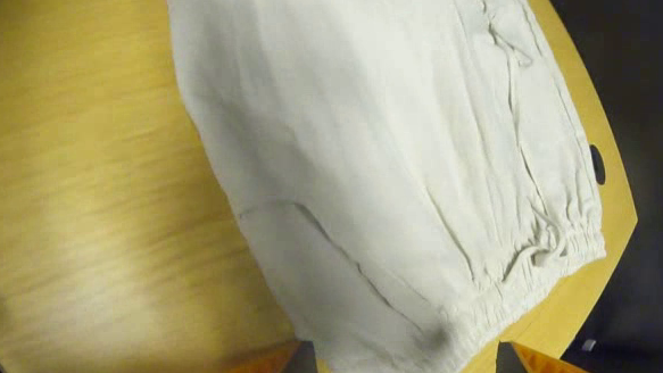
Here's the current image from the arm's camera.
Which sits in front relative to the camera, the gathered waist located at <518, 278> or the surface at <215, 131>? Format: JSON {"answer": "surface at <215, 131>"}
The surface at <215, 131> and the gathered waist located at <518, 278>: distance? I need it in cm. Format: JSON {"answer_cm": 20.8}
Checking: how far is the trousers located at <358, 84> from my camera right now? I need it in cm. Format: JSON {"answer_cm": 18.6}
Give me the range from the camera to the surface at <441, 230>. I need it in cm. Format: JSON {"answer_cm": 19.2}
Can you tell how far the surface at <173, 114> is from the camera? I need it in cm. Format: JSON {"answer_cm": 14.7}
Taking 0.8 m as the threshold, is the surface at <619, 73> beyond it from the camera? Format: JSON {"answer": false}
